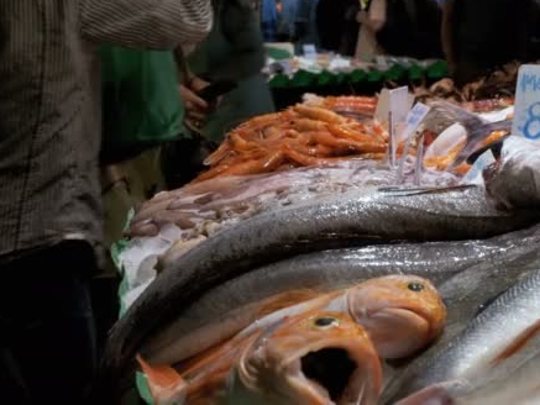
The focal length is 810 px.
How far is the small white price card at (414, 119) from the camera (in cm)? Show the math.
Edge pixels: (424, 103), (400, 140)
True size ≈ 14.5 cm
Size in the image = sqrt((424 - 400)^2 + (140 - 103)^2) = 44 px
Depth = focal length * true size / size in the image = 810 * 14.5 / 44 = 266.9 cm
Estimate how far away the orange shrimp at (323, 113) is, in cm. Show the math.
Edge pixels: (292, 108), (346, 120)
True size ≈ 25.0 cm
Size in the image = sqrt((346 - 292)^2 + (120 - 108)^2) = 55 px
Depth = focal length * true size / size in the image = 810 * 25.0 / 55 = 368.2 cm
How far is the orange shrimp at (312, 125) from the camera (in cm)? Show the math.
Edge pixels: (293, 125), (327, 124)
True size ≈ 14.7 cm
Size in the image = sqrt((327 - 293)^2 + (125 - 124)^2) = 34 px
Depth = focal length * true size / size in the image = 810 * 14.7 / 34 = 350.2 cm
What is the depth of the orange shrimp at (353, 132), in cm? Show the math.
Edge pixels: (326, 127), (373, 137)
True size ≈ 19.9 cm
Size in the image = sqrt((373 - 326)^2 + (137 - 127)^2) = 48 px
Depth = focal length * true size / size in the image = 810 * 19.9 / 48 = 335.8 cm
